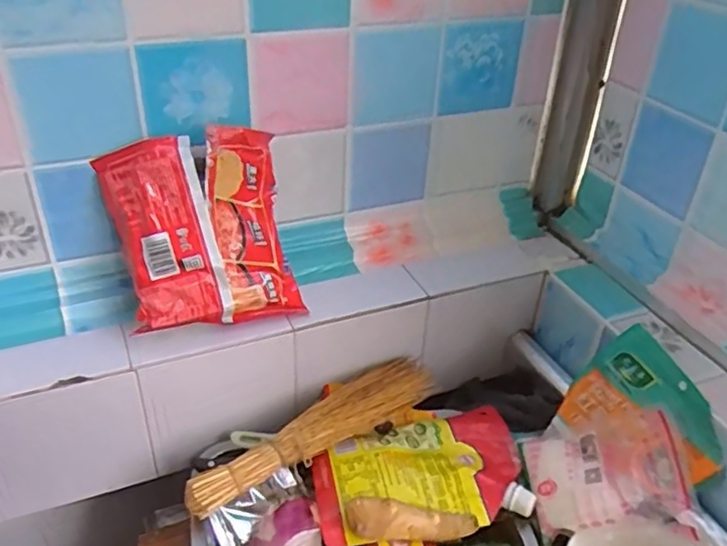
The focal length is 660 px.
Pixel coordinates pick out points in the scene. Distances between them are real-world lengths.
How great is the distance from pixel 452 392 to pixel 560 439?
18.7 cm

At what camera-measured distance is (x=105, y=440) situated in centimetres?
62.2

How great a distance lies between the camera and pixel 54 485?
0.626 metres

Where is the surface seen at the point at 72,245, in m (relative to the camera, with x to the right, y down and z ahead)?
(-0.277, -0.026, 0.630)

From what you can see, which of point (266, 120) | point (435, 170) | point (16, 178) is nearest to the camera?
point (16, 178)

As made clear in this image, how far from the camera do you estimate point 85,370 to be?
580mm

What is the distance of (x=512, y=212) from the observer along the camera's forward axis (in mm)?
803

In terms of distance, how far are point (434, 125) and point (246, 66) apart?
0.223m

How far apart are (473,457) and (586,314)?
198 millimetres

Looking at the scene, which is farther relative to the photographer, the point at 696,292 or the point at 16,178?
the point at 696,292

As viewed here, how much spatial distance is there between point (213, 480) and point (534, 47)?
545 mm

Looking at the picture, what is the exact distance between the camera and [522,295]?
2.451ft

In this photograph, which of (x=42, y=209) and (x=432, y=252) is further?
(x=432, y=252)

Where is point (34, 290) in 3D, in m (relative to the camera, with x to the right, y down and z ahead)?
(-0.313, 0.017, 0.629)

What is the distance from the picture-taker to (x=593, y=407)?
2.077 feet

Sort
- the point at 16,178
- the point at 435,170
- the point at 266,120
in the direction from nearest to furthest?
the point at 16,178
the point at 266,120
the point at 435,170

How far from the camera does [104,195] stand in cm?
59.6

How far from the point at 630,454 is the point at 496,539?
0.460 ft

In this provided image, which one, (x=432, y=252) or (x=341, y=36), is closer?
(x=341, y=36)

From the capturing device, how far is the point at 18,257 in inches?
24.28

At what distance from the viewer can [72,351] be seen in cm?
60.0

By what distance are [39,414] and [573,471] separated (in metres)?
0.475

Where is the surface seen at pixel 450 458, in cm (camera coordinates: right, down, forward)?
(8.5, 18.0, 64.4)
